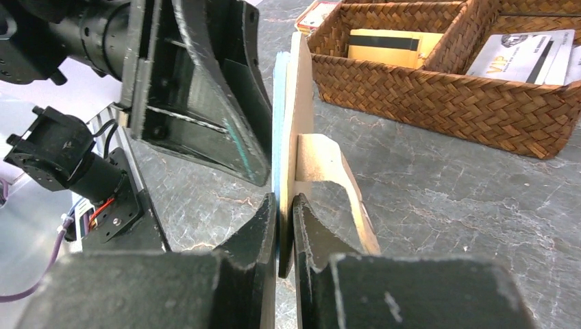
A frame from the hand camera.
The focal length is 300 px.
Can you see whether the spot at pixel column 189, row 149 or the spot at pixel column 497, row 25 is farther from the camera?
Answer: the spot at pixel column 497, row 25
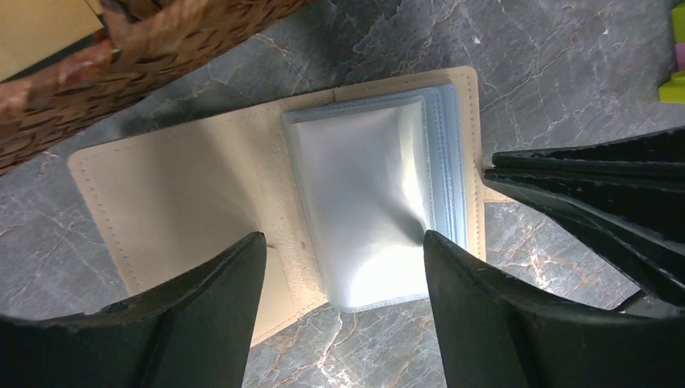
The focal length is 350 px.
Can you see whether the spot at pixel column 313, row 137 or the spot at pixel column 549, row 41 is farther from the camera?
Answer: the spot at pixel column 549, row 41
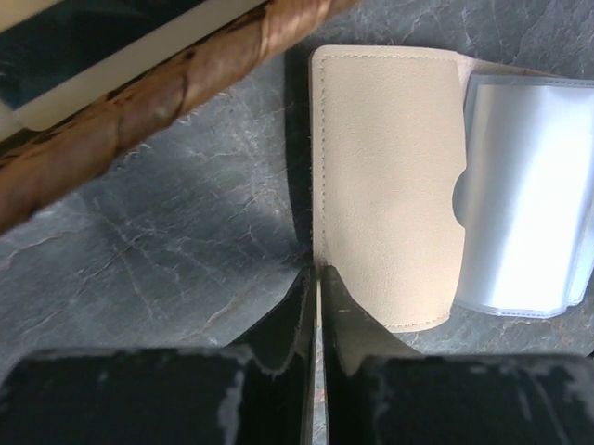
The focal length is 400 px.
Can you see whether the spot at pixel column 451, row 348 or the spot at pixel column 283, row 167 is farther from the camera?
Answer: the spot at pixel column 451, row 348
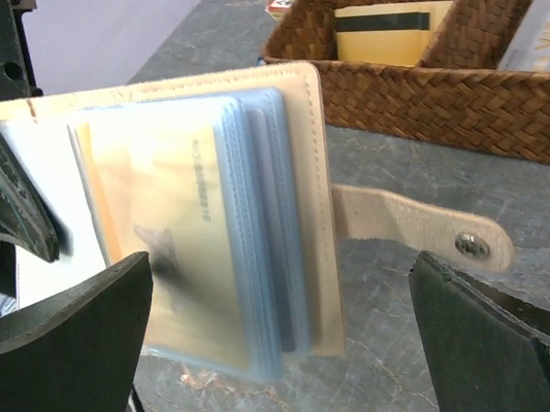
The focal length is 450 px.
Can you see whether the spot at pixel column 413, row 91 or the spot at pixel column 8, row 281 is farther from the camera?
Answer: the spot at pixel column 8, row 281
